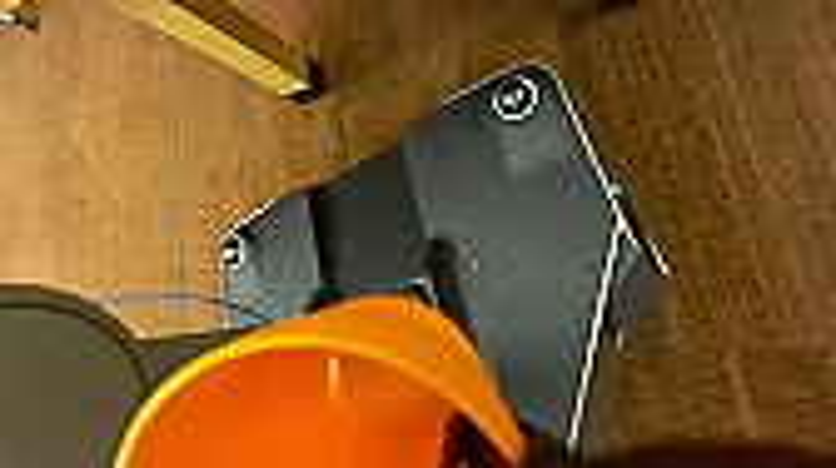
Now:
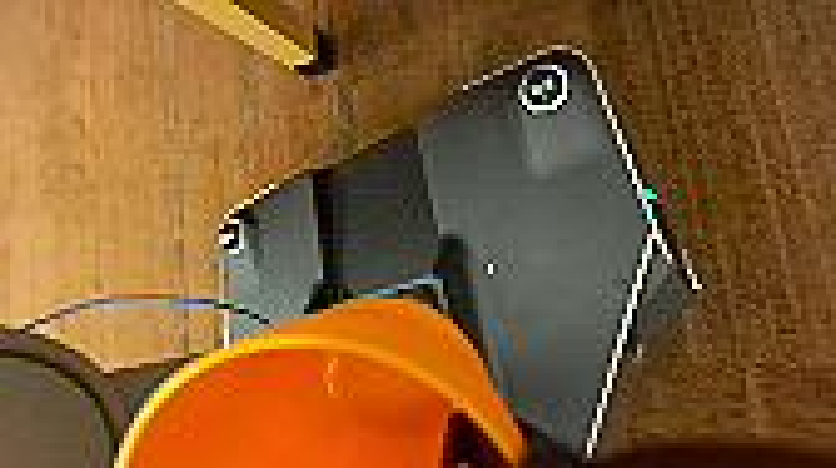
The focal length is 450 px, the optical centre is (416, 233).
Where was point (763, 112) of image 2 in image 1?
[721, 115]
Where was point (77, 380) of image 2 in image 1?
[114, 338]
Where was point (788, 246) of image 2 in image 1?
[755, 237]
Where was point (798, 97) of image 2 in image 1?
[751, 101]
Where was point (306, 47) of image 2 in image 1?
[299, 76]
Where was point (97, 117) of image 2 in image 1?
[98, 151]
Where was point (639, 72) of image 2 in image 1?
[606, 84]
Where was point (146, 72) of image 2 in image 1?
[146, 106]
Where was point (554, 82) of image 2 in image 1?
[524, 92]
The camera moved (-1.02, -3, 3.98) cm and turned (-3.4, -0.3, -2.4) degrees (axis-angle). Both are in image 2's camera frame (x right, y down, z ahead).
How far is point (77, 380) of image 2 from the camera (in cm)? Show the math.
Same point in image 1: (114, 338)
Lens distortion: small
With the camera's turn undone = (114, 338) rotated by (3.4, 0.3, 2.4) degrees = (117, 297)
Parallax in y = 297 - 380 = -83 px
Pixels from centre = 297 - 233 = 64 px
Depth = (focal length × move down - pixels from centre × move ahead) / parallax = (450 × (-3) - 64 × 3.98) / (-83) = (-1350 - 254.72) / (-83) = -1604.72 / (-83) = 19.3 cm
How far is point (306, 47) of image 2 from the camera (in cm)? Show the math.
Same point in image 1: (299, 76)
Lens distortion: small
With the camera's turn undone = (299, 76) rotated by (3.4, 0.3, 2.4) degrees = (306, 41)
Parallax in y = 41 - 47 = -6 px, too small to triangulate
Depth ≈ 92.0 cm
